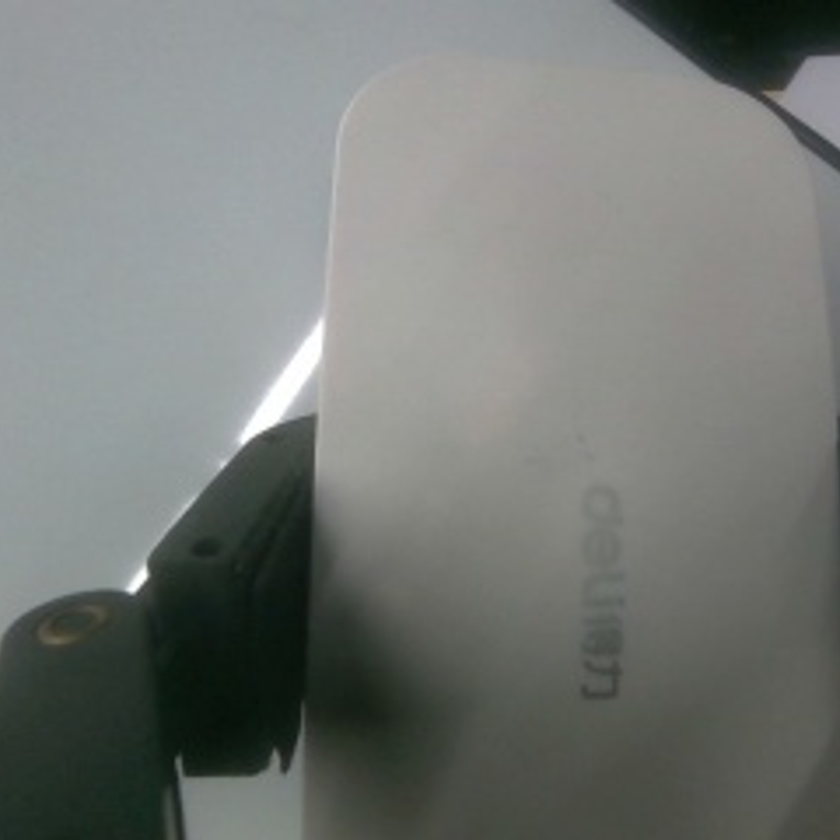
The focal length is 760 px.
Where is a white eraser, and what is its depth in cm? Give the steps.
Pixel: (575, 673)
Endpoints: (320, 449), (834, 449)
Span in pixels = 834 - 320 = 514 px
Actual span: about 6.0 cm
Distance = focal length * actual span / span in pixels = 760 * 6.0 / 514 = 8.9 cm
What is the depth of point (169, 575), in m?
0.067
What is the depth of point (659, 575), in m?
0.084
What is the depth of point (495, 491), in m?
0.083
